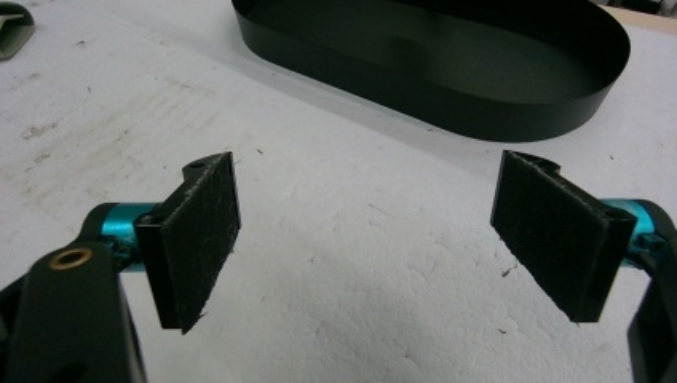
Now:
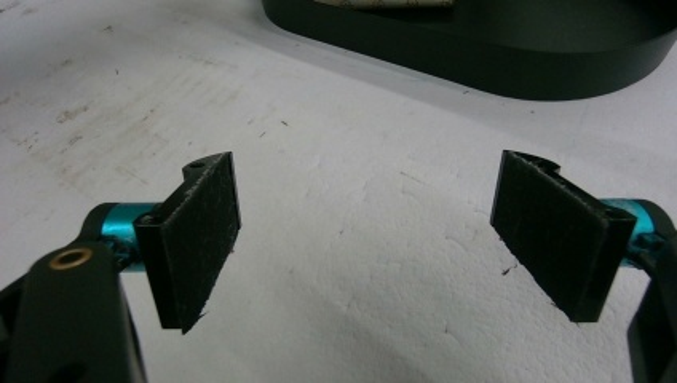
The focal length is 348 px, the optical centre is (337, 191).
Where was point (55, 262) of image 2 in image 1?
on the gripper
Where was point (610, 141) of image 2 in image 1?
hidden
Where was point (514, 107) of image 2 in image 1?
[472, 146]
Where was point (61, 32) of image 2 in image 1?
[28, 43]
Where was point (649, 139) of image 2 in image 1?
[584, 181]
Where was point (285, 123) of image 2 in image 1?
[260, 152]
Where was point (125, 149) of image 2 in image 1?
[96, 170]
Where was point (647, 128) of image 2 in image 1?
[583, 171]
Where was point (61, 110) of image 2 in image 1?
[27, 126]
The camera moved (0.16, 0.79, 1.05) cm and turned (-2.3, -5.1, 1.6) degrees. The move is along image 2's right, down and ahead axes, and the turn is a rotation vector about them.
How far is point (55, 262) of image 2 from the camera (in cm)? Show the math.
Same point in image 1: it moves with the camera, so can't triangulate
Depth ~ 6.2 cm
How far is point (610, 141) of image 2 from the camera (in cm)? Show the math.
Same point in image 1: hidden, so can't triangulate
Depth ~ 16.5 cm
